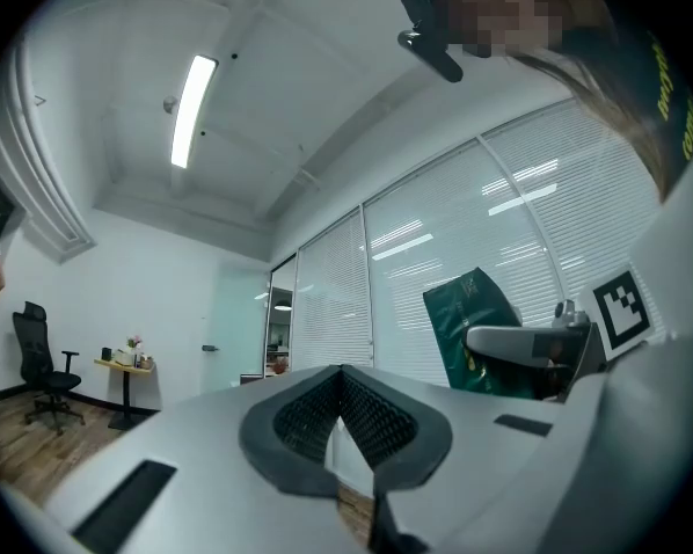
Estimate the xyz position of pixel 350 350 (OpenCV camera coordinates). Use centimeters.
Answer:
(3.3, 55.7, 125.6)

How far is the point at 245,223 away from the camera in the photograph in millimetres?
2835

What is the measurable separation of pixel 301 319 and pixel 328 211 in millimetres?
1271

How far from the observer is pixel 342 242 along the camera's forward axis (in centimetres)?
168.7

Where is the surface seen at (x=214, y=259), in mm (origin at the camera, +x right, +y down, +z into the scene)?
(-2030, -292, 2306)

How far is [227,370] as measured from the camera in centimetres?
197.6

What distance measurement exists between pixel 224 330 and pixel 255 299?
681 mm

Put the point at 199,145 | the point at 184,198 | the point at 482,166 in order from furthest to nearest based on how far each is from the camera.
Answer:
the point at 184,198, the point at 199,145, the point at 482,166

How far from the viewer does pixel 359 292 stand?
1.360 meters

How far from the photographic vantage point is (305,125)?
1712mm

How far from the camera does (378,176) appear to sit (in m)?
1.524

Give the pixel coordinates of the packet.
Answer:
[474, 326]

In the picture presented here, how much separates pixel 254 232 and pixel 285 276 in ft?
3.441

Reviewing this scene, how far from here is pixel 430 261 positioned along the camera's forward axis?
1.021m

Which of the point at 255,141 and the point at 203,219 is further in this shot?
the point at 203,219

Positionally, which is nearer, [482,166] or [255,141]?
[482,166]

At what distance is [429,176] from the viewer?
1.166m

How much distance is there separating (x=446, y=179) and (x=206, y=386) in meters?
3.445
